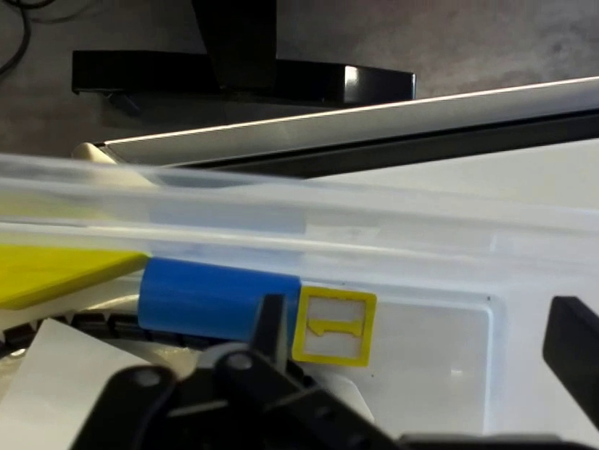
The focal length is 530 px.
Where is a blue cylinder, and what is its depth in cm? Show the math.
Position in the image: (200, 298)
Edge pixels: (214, 337), (223, 266)
Size in pixels = sqrt((223 - 214)^2 + (337 - 266)^2) = 72 px
Actual size: about 2.8 cm
Distance = focal length * actual size / size in pixels = 530 * 2.8 / 72 = 20.6 cm
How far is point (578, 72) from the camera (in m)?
1.14
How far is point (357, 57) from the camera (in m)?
1.10
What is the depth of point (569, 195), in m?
0.25
